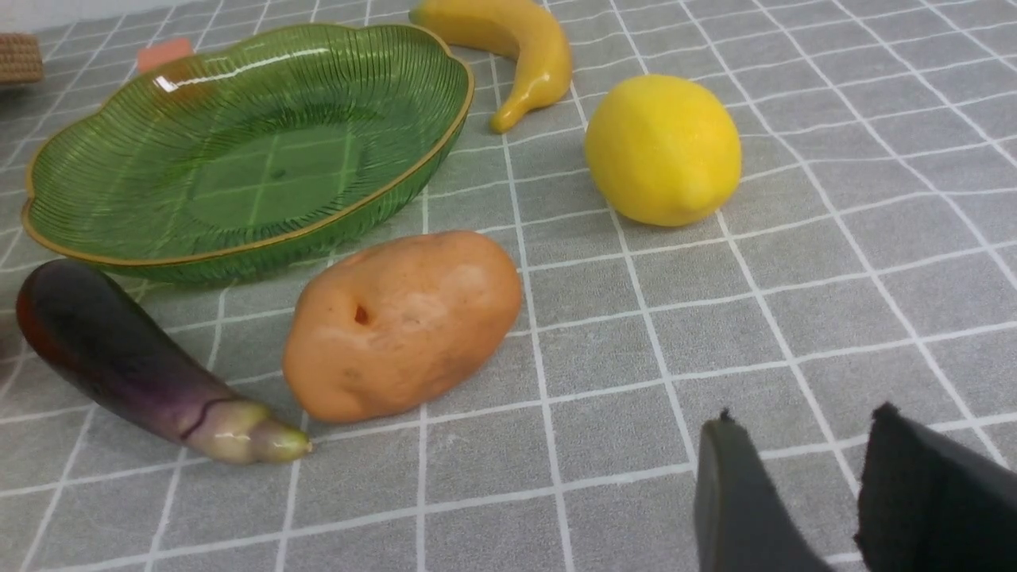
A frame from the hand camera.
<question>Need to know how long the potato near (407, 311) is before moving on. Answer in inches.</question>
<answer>3.6 inches or so.</answer>
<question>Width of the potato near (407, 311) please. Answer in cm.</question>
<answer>My estimate is 6.1 centimetres.</answer>
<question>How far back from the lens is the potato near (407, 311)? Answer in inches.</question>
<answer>I'd say 9.8 inches.</answer>
